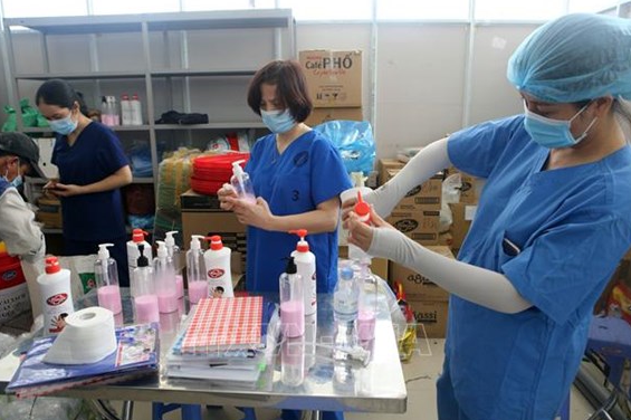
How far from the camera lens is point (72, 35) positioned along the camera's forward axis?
3.57 m

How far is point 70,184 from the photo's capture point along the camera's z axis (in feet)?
7.23

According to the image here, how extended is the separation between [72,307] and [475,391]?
110cm

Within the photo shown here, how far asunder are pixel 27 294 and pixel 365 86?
2.91 m

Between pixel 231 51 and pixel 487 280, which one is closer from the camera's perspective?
pixel 487 280

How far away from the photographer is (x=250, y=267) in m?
1.66

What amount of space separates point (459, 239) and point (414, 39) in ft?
5.46

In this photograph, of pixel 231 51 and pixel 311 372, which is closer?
pixel 311 372

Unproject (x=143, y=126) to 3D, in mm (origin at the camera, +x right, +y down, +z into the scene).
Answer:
(-1318, -637, 3279)

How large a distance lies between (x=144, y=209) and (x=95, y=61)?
1385mm

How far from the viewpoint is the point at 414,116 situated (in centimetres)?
366

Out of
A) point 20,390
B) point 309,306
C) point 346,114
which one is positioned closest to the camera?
point 20,390

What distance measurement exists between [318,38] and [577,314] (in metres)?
3.10

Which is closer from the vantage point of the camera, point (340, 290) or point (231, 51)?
point (340, 290)

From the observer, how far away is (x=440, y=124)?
367 cm

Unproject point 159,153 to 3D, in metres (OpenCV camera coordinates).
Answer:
(-1.27, -0.46, 3.47)

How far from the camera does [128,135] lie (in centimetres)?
369

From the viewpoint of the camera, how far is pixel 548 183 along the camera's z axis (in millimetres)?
981

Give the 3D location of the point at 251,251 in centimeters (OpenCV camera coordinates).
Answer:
(-24, 16, 165)

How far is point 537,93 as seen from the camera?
0.95 metres

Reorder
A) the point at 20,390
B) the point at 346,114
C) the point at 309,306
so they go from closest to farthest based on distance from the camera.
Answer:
the point at 20,390, the point at 309,306, the point at 346,114

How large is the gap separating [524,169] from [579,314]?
1.17ft

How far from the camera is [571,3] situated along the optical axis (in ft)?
11.6
